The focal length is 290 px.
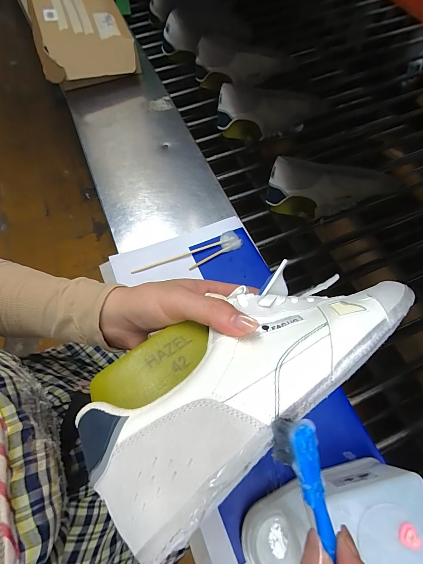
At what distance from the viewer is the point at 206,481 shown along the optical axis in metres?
0.135

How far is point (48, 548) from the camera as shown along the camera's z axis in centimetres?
17.3

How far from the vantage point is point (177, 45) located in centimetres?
78.4

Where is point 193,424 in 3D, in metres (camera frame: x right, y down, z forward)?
(-0.009, 0.073, 0.148)

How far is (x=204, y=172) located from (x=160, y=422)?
55.1cm

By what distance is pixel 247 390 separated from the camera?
16.1 cm

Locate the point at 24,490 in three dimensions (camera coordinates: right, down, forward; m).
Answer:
(-0.116, 0.129, 0.180)

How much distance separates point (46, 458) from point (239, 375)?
147 millimetres

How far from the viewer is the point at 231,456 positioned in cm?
14.0

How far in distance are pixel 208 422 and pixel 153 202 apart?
49.5 cm

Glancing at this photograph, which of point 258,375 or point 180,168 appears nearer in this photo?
point 258,375

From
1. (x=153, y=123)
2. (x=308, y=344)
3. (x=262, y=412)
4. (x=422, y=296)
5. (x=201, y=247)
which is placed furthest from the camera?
(x=422, y=296)

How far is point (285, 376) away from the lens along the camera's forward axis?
16.7cm

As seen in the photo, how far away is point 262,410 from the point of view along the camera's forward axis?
0.509 feet

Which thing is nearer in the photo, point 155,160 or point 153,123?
point 155,160

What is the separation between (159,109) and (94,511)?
2.548 feet

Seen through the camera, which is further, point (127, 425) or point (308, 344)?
point (308, 344)

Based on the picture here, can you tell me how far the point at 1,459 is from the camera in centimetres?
16.9

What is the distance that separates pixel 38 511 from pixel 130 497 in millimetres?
87

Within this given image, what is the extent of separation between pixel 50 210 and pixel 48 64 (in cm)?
100.5

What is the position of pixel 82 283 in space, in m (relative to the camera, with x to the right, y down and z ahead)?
(-0.117, 0.001, 0.264)

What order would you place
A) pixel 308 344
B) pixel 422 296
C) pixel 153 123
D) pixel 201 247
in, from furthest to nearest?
pixel 422 296
pixel 153 123
pixel 201 247
pixel 308 344

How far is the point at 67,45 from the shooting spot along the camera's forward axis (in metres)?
0.694
